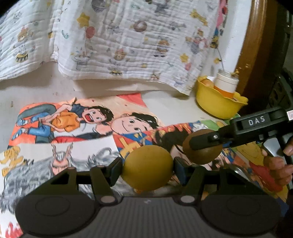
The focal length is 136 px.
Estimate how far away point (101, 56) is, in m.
0.259
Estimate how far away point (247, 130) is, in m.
0.116
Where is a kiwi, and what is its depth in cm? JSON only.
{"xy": [201, 152], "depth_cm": 18.5}
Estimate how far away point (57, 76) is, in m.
0.270
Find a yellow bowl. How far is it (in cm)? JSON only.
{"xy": [218, 103], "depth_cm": 38.9}
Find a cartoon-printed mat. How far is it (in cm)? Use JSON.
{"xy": [69, 132], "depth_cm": 25.2}
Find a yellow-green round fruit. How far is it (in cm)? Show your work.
Pixel: (147, 167)
Edge pixels: (124, 162), (172, 174)
Apparent size = √((172 − 124)² + (174 − 162)²) = 49 px
Physical size ≈ 5.2 cm
Depth = focal length × physical size / apparent size = 136 × 5.2 / 49 = 14.4 cm
